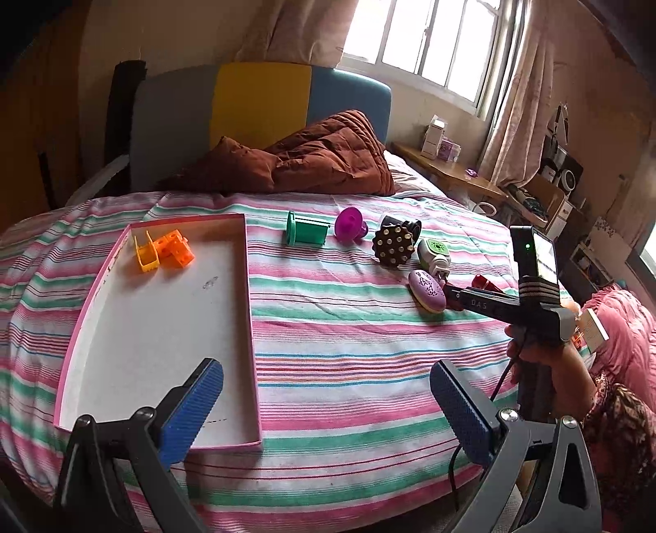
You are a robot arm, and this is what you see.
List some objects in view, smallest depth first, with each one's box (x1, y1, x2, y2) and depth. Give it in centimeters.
white shallow box: [54, 214, 262, 450], 20.0 cm
orange plastic toy: [133, 231, 159, 272], 26.1 cm
orange plastic toy: [166, 232, 195, 267], 27.6 cm
orange plastic toy: [154, 230, 186, 257], 27.7 cm
purple plastic stamp: [408, 270, 446, 313], 30.9 cm
green plastic spool: [286, 211, 330, 246], 35.5 cm
green white plastic device: [417, 239, 451, 278], 35.9 cm
black studded ball: [373, 224, 415, 267], 36.7 cm
purple plastic stamp: [334, 207, 368, 241], 39.1 cm
brown pillow: [157, 137, 280, 193], 41.4 cm
white box: [421, 115, 447, 159], 100.1 cm

